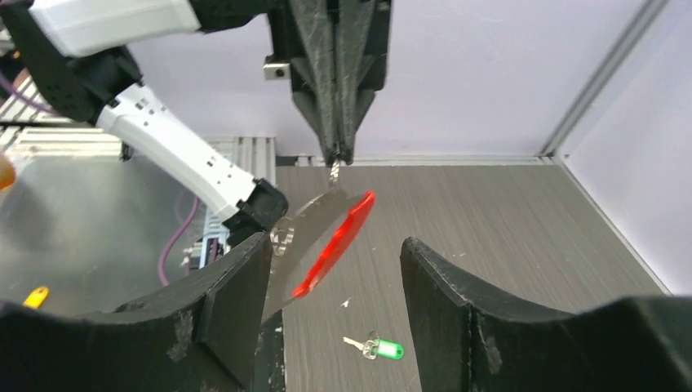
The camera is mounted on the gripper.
In this image, the depth of the green-headed key @ <384, 350> is roughly 51 cm.
Between the point at <109, 71> and the point at <99, 190>, the more distant from the lens is the point at <99, 190>.
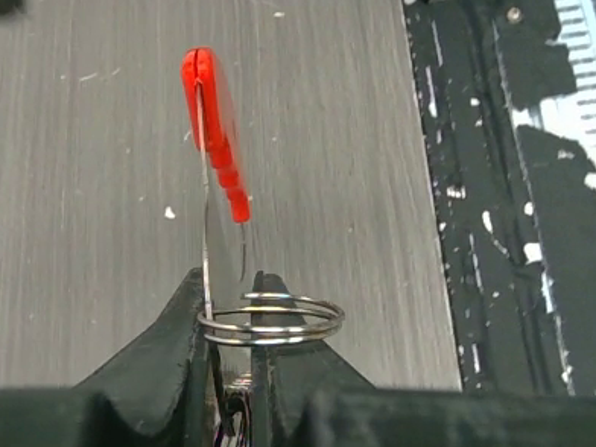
In this image, the depth of the point at <446, 140> is roughly 47 cm.
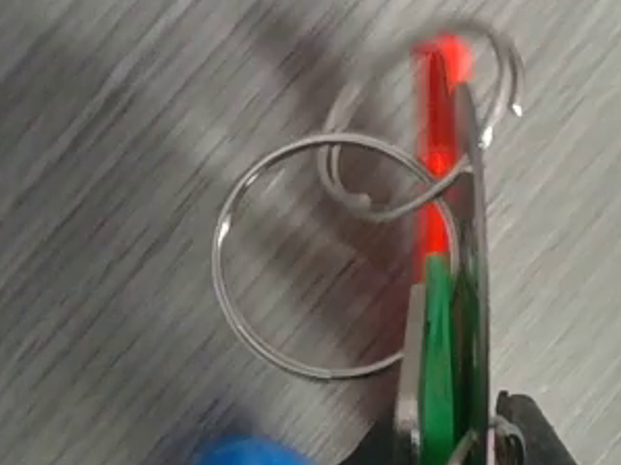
In this image, the depth of the flat green key @ <439, 358> is roughly 13 cm.
